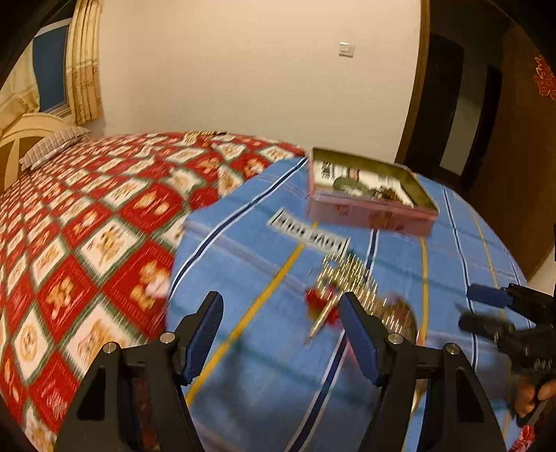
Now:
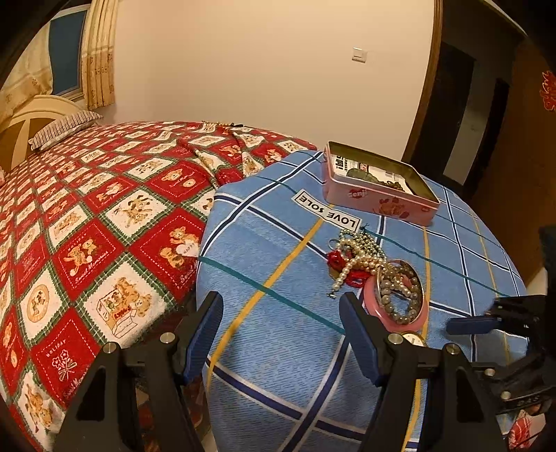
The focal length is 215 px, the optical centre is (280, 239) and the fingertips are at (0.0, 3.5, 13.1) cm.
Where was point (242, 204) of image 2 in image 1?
[210, 236]
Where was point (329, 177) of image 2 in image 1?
[311, 194]
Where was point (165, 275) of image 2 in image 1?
[137, 318]
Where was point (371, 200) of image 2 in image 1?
[360, 216]
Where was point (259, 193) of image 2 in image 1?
[230, 219]
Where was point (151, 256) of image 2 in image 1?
[123, 296]
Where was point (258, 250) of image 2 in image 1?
[225, 292]
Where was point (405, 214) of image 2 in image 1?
[400, 227]
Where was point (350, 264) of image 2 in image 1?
[332, 302]
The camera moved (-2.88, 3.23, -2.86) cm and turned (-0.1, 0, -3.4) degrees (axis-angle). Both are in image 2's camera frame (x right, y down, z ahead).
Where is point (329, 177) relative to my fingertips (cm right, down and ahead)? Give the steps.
Same point in image 1: (311, 194)
Lens distortion: too large to triangulate
Estimated depth ≈ 28.6 cm
Right of the camera ≈ 7.0 cm
Down from the camera ≈ -8.6 cm
Offset = (right, down, depth) − fingertips = (7.0, -8.6, 28.6) − (0.0, 3.5, 13.1) = (7.0, -12.1, 15.5) cm
Between the fingers? no
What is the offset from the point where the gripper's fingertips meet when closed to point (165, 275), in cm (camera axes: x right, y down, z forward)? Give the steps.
Same point in image 1: (137, 318)
Lens distortion: too large to triangulate
Estimated depth ≈ 19.7 cm
Right of the camera ≈ -11.8 cm
Down from the camera ≈ 3.8 cm
Offset = (right, down, depth) − fingertips = (-11.8, 3.8, 19.7) − (0.0, 3.5, 13.1) = (-11.8, 0.3, 6.6) cm
Between the fingers? no
